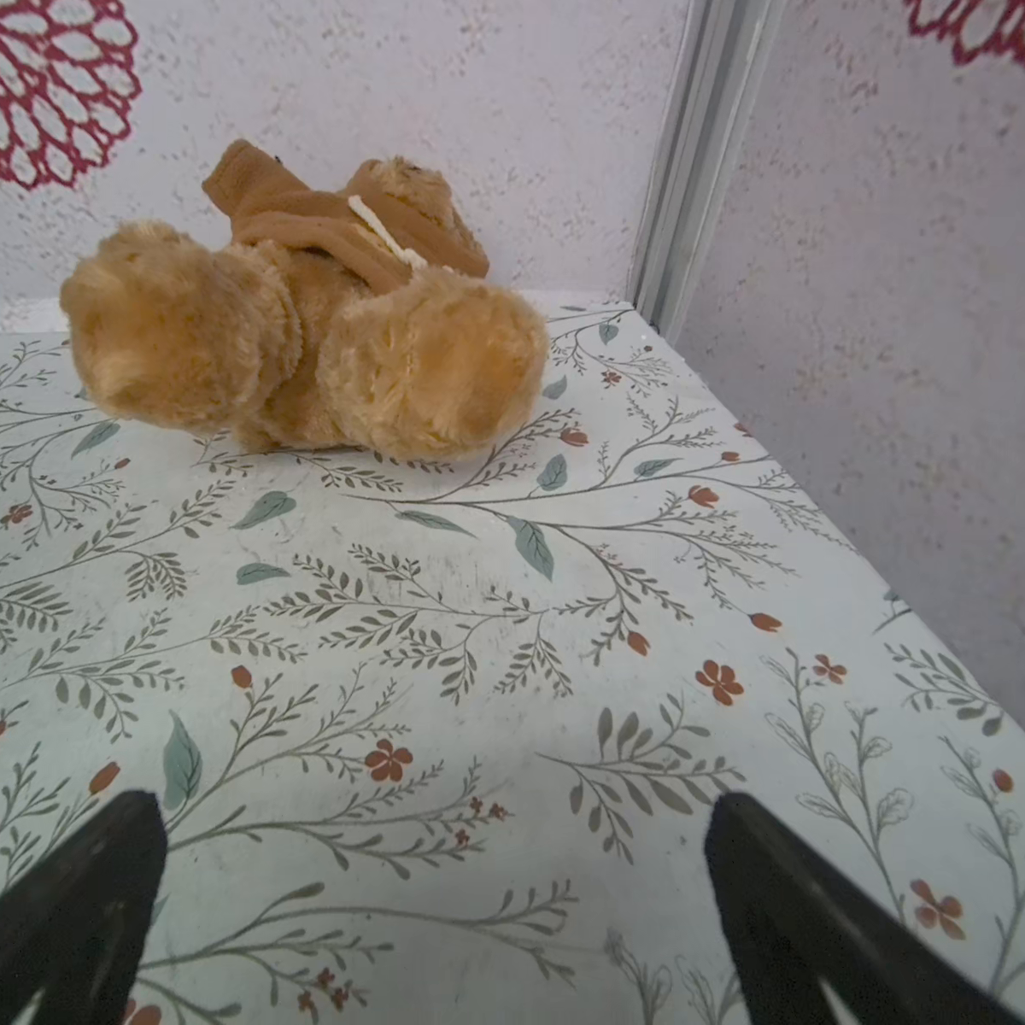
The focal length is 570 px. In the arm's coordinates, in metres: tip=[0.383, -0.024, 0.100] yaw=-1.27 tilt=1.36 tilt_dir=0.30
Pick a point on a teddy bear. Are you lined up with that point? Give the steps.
Teddy bear: pixel (307, 339)
Where the gripper would land if it went straight down: (435, 995)
Error right in the image ≈ -0.062 m
Error up in the image ≈ 0.211 m
Image right, in the arm's axes = (cos(yaw), sin(yaw)) = (cos(-1.27), sin(-1.27)) = (0.296, -0.955)
Image up, in the arm's axes = (-sin(yaw), cos(yaw)) = (0.955, 0.296)
Move = error right × image right + error up × image up = -0.062 × (0.296, -0.955) + 0.211 × (0.955, 0.296) = (0.183, 0.122) m
Target = tip + move = (0.383, -0.024) + (0.183, 0.122) = (0.566, 0.098) m
Length of the move = √(0.183² + 0.122²) = 0.220 m
Lined up (within 0.02 m)? 0.220 ≥ 0.02, so no
